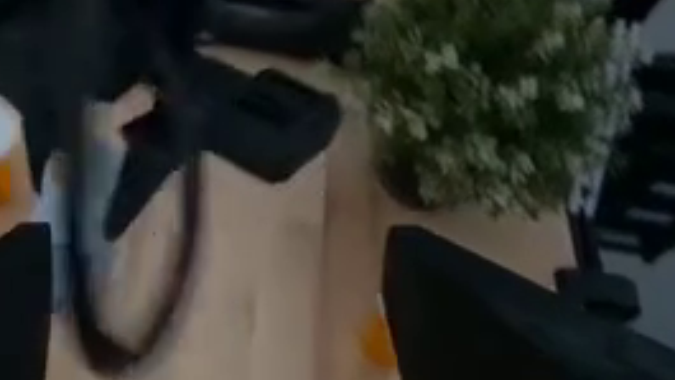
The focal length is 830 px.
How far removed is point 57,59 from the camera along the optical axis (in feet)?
0.800

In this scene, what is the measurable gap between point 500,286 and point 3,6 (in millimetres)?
202

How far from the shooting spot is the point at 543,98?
0.518 meters

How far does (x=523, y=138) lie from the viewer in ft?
1.733

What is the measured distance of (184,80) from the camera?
292 mm

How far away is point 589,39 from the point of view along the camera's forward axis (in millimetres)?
520

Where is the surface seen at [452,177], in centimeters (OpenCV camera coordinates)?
(6.6, -0.9, 53.3)

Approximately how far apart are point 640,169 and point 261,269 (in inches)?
15.90

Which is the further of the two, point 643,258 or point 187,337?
point 643,258

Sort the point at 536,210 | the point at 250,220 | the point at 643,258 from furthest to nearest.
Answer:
the point at 643,258, the point at 250,220, the point at 536,210

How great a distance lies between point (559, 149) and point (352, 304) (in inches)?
6.93

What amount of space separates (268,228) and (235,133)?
342 millimetres

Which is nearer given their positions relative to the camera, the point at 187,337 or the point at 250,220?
the point at 187,337

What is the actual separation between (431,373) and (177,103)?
8.23 inches

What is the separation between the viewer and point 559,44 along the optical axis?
0.513 metres

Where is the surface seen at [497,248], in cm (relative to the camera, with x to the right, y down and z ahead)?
(11.6, 4.3, 66.9)

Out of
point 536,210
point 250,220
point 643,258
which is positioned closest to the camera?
point 536,210

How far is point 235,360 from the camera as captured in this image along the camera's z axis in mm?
555

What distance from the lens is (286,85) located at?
30.7 cm

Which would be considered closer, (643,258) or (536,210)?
(536,210)

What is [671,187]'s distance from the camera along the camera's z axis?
844mm

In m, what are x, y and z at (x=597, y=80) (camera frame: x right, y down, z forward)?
(0.147, -0.066, 0.521)

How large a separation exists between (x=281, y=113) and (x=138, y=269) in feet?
0.969
